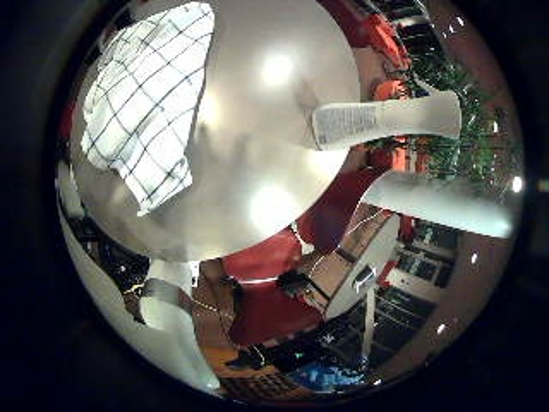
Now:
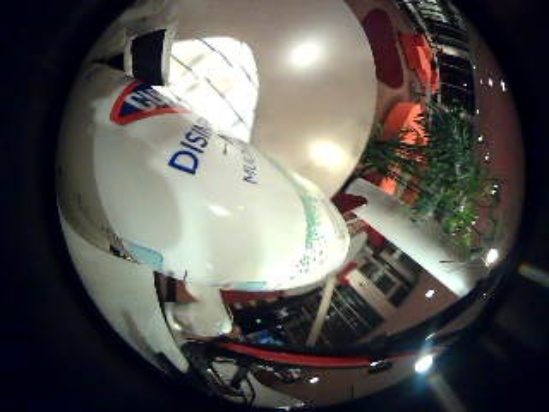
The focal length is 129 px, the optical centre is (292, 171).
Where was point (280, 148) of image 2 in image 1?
[249, 81]
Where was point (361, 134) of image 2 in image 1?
[348, 78]
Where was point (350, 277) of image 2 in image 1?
[389, 278]
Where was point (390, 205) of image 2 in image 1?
[409, 181]
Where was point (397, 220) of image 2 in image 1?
[422, 193]
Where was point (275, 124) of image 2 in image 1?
[238, 58]
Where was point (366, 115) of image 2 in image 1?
[345, 60]
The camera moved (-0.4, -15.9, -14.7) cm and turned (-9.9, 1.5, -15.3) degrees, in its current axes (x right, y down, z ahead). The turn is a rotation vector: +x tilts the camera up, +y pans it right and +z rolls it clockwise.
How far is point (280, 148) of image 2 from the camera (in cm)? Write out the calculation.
Same point in image 1: (249, 81)
Lens distortion: too large to triangulate
Depth: about 31.7 cm
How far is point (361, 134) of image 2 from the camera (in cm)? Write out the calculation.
Same point in image 1: (348, 78)
Lens distortion: too large to triangulate
Depth: about 43.8 cm
